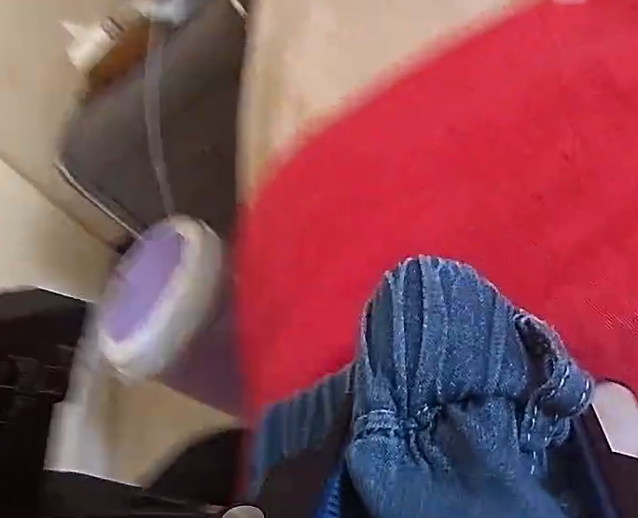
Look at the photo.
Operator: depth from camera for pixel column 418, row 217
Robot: roughly 0.226 m
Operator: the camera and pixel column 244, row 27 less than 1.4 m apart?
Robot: yes
